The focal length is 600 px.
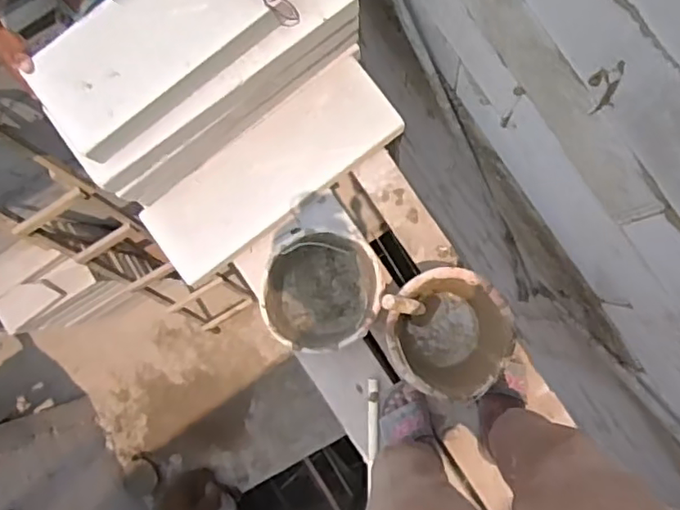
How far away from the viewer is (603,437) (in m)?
2.26

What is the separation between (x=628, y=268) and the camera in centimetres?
106.8

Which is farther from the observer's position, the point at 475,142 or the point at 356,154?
the point at 475,142

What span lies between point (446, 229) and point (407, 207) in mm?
1547

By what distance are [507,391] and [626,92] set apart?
2.582 ft

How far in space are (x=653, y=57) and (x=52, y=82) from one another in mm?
975

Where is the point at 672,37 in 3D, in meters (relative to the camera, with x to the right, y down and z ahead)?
(0.327, -0.214, 0.579)

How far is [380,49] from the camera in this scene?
2.01 metres

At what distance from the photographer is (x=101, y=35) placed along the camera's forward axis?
1076mm

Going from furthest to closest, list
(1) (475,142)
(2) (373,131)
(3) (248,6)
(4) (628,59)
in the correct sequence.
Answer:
(1) (475,142), (2) (373,131), (3) (248,6), (4) (628,59)

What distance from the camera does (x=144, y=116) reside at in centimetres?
109.7

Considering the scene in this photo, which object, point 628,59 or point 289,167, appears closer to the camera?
point 628,59

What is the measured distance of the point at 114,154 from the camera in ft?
3.70

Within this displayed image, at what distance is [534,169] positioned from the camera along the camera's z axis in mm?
1212

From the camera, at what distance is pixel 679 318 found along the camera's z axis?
0.98 m

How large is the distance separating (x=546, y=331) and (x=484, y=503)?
3.861ft

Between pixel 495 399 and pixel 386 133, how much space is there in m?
0.65

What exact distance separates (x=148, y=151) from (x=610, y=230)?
2.871 ft

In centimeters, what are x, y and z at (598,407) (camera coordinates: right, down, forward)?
(97.1, 57.1, 223.5)

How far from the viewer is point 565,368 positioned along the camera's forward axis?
237.5 centimetres

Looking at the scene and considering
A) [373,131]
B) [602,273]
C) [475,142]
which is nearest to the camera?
[602,273]

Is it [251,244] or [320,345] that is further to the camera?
[251,244]

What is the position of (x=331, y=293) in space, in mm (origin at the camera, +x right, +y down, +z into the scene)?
(-18, 87, 1351)
